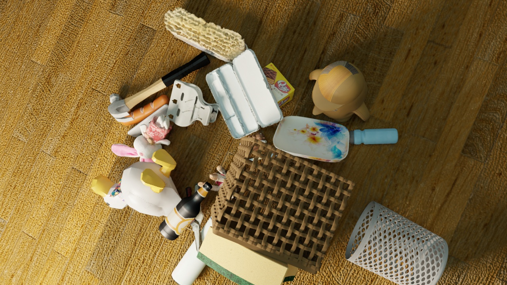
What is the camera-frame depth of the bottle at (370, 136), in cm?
96.0
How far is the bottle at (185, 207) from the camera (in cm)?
97.3
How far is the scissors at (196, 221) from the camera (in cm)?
100.3
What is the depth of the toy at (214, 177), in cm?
101.1
